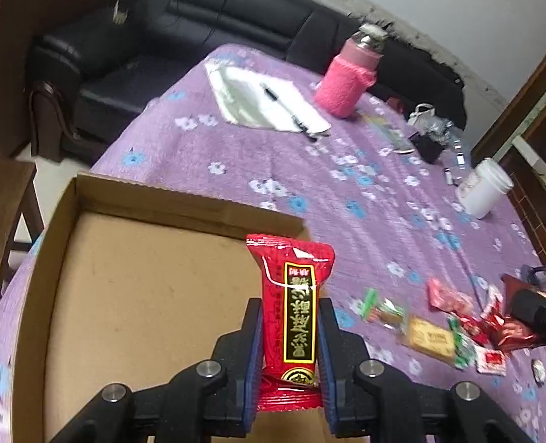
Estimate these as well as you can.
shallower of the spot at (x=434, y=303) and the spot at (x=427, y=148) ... spot at (x=434, y=303)
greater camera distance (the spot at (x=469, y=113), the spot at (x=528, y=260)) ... spot at (x=469, y=113)
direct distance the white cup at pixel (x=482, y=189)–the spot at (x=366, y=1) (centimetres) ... 134.5
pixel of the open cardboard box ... (x=140, y=291)
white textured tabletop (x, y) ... No white textured tabletop visible
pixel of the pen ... (x=298, y=123)
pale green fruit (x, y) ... No pale green fruit in view
